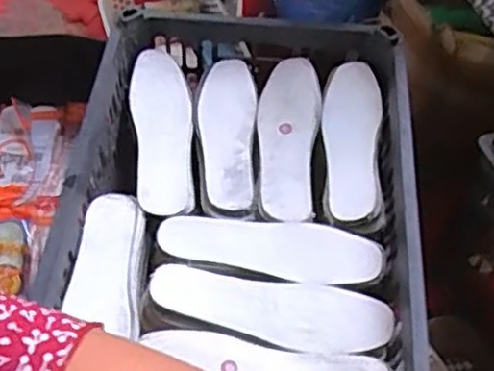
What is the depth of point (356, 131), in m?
0.767
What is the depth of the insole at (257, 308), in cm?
66.2
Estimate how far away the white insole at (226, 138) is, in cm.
80.1
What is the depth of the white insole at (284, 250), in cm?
71.3
